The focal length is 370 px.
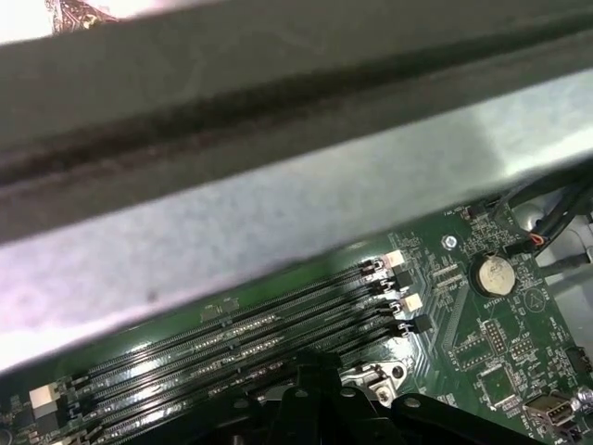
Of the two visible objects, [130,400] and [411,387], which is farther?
[411,387]

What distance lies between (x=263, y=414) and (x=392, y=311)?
3.37 inches

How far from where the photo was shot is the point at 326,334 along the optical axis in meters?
0.170

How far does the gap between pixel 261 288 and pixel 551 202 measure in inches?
7.30

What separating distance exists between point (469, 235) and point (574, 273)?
80 millimetres

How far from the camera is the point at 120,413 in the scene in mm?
150

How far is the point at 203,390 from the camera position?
15.8 centimetres

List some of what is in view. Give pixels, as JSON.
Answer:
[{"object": "grey case wall", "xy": [279, 184]}]

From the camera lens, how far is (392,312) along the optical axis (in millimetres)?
170

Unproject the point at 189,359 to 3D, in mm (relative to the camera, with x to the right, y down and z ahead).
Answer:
(-47, 58, 160)

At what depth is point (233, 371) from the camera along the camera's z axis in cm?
16.1

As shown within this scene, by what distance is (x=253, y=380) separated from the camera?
0.531 ft

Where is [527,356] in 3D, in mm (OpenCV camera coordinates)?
(118, 66, 185)

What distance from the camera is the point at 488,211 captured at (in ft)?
0.653

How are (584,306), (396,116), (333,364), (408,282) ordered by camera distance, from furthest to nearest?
(584,306), (408,282), (333,364), (396,116)

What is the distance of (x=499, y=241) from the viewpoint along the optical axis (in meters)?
0.196

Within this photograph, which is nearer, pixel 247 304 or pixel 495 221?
pixel 247 304

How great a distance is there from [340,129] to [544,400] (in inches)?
8.37
